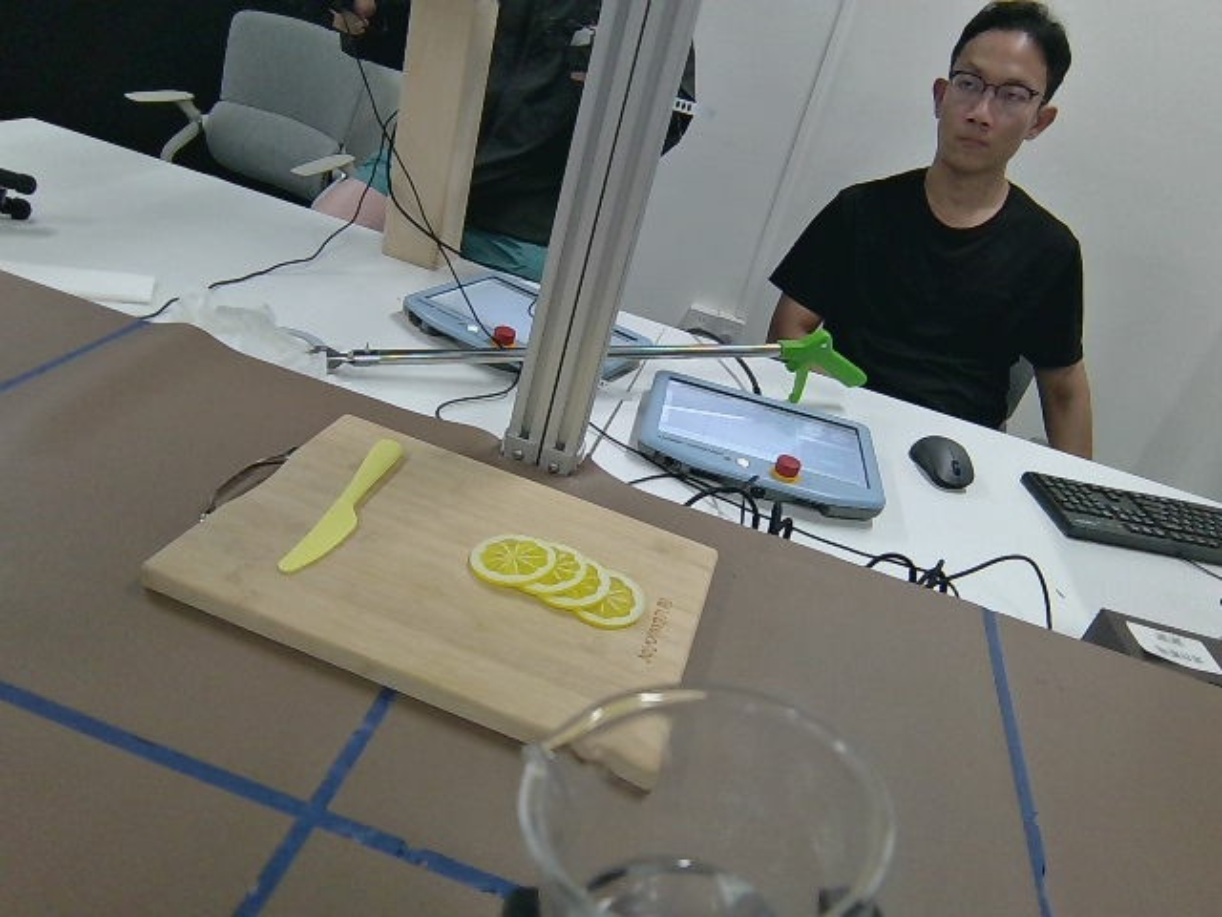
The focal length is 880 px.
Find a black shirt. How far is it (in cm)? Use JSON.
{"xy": [930, 304], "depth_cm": 160.5}
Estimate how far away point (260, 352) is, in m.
0.932
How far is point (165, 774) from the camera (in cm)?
44.1
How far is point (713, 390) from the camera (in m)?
1.184
